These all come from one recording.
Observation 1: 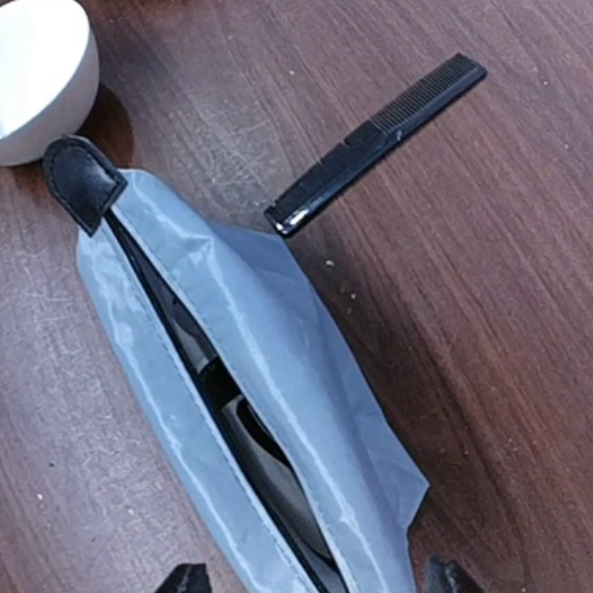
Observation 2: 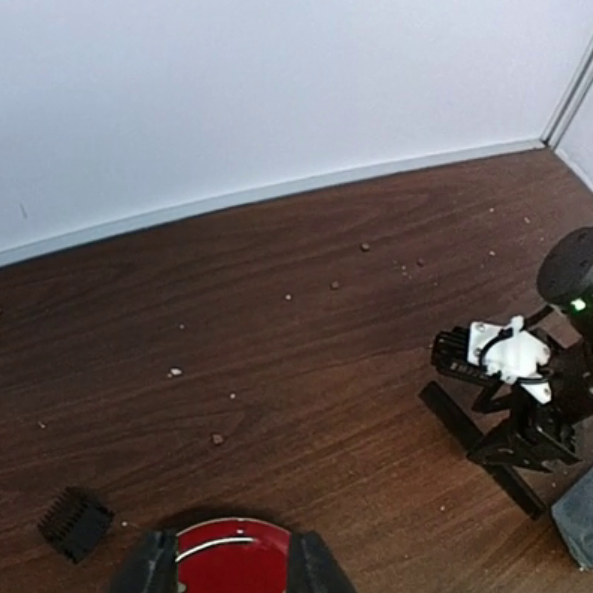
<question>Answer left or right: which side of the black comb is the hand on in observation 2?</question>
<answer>Right.</answer>
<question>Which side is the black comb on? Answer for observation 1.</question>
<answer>Right.</answer>
